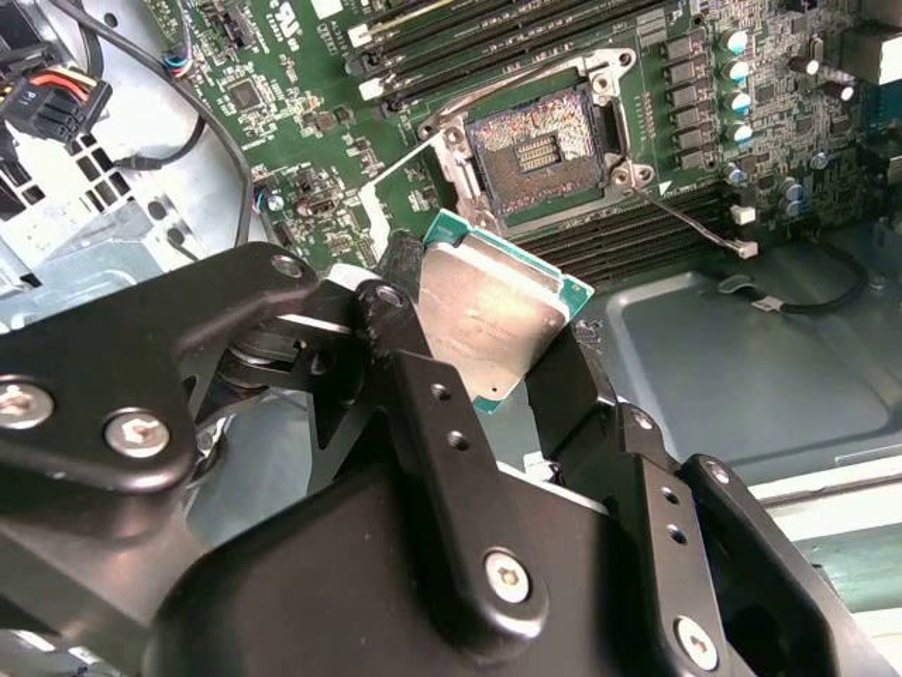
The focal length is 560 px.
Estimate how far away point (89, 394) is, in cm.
6.5
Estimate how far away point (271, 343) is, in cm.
10.8
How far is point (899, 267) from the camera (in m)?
0.24
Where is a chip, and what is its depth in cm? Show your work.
Pixel: (537, 154)
Edge pixels: (480, 171), (594, 134)
Apparent size = √((594 − 480)² + (171 − 134)²) = 120 px
Actual size ≈ 5.7 cm
Depth = focal length × actual size / apparent size = 560 × 5.7 / 120 = 26.6 cm
